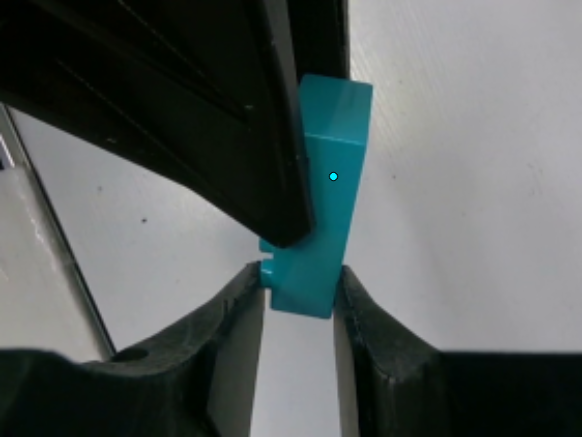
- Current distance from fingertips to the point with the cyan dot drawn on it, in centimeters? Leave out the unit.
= 5.6
